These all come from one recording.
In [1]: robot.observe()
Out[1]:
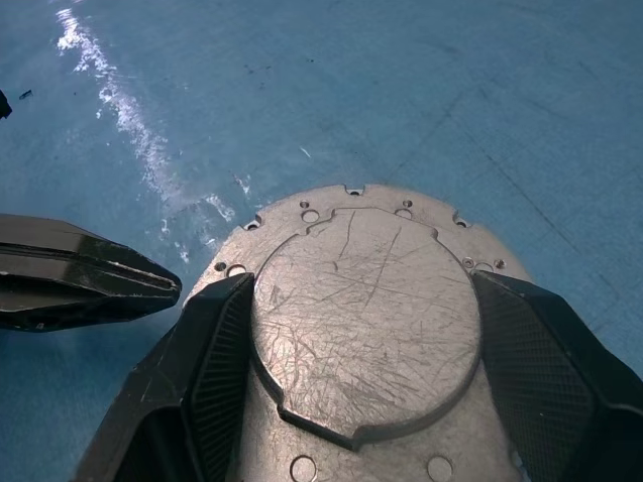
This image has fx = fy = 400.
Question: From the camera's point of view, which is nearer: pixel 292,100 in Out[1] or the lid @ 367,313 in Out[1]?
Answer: The lid @ 367,313 in Out[1]

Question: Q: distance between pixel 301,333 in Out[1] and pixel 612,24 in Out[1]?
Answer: ~27.0 cm

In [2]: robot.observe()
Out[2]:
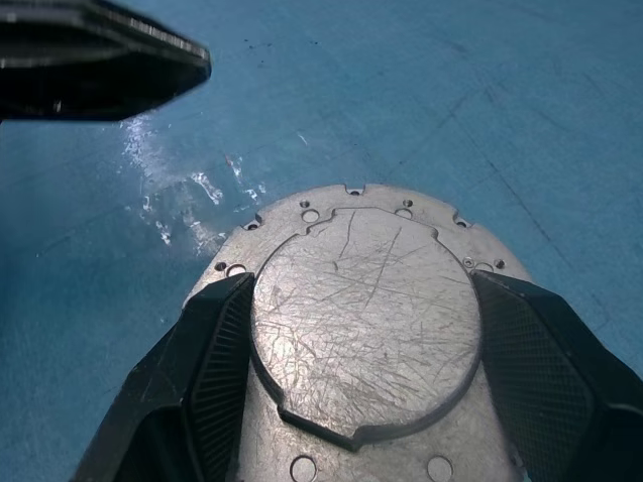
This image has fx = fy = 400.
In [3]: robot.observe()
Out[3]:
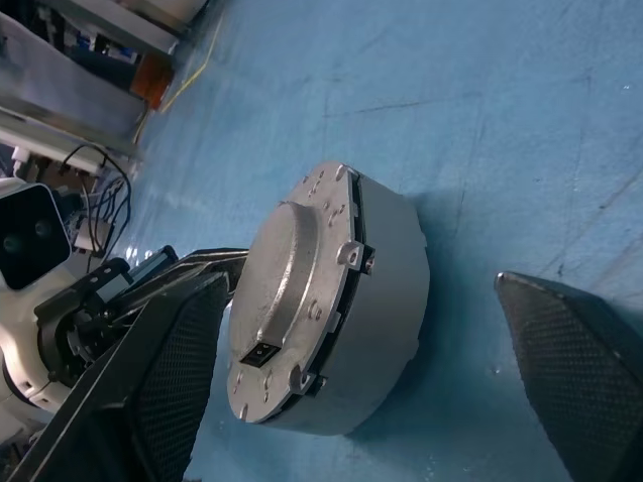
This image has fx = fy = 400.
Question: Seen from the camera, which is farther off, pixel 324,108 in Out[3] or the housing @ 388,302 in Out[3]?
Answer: Pixel 324,108 in Out[3]

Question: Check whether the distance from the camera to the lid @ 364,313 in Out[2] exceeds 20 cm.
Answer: Nope

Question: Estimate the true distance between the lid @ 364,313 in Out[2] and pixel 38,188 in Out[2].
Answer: ~16.0 cm

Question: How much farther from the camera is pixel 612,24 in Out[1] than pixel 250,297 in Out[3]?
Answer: 10.5 cm

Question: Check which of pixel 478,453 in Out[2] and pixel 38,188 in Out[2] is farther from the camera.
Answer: Pixel 38,188 in Out[2]

